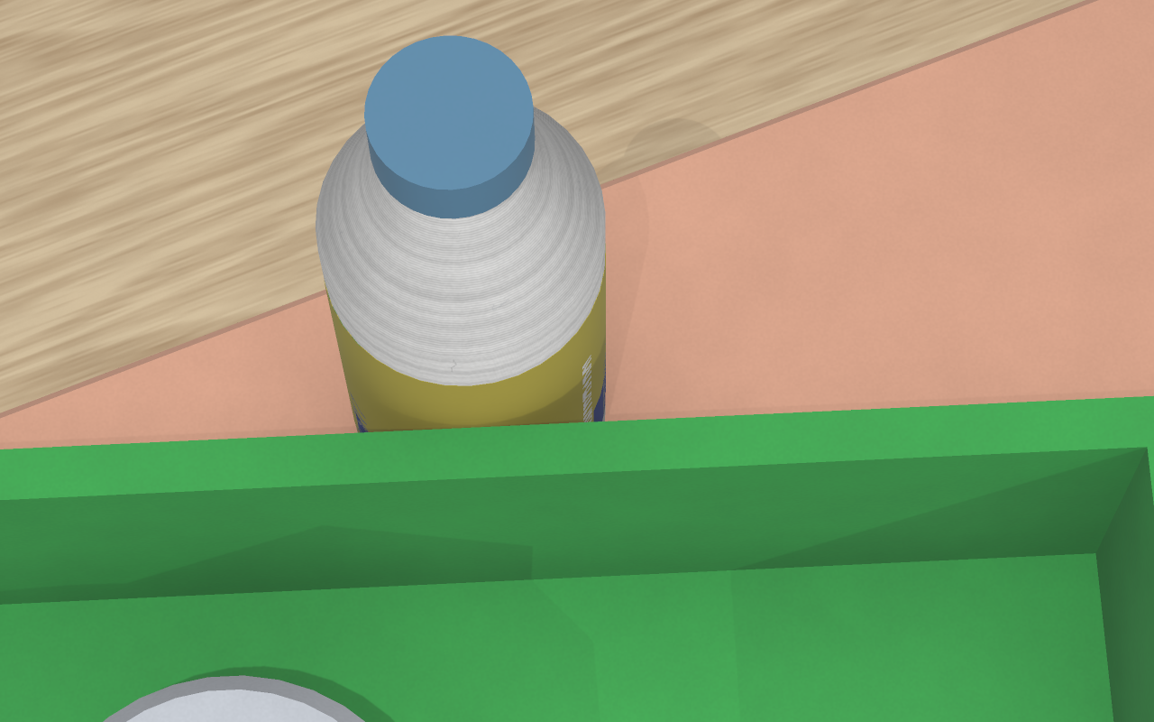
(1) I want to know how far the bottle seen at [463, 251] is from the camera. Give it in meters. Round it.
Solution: 0.59 m
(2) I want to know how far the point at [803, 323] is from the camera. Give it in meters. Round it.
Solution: 0.74 m
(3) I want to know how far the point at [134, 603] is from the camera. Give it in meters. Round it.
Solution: 0.71 m
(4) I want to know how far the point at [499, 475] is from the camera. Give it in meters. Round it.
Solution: 0.64 m
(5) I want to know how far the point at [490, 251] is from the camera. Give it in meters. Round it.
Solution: 0.60 m
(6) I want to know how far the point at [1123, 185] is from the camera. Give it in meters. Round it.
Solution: 0.75 m
